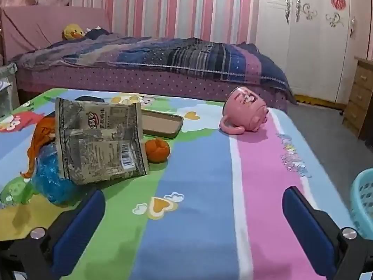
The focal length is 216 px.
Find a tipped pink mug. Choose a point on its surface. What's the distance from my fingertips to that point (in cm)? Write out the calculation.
Where the fingertips would meet: pixel (194, 184), depth ≈ 12.9 cm
Tipped pink mug: pixel (245, 113), depth ≈ 39.9 cm
Ahead = object depth − fingertip depth = 39.9 − 12.9 = 27.0 cm
Right of the fingertips ≈ 9.9 cm
Down from the fingertips ≈ -5.8 cm
Total distance = √(ahead² + right² + down²) = √(27.0² + 9.9² + (-5.8)²) = 29.3 cm
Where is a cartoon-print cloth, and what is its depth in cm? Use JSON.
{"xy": [199, 231], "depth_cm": 20.5}
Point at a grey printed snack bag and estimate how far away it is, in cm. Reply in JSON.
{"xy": [101, 140], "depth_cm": 23.9}
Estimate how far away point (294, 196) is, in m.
0.096
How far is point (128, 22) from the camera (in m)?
2.948
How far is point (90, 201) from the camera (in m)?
0.093
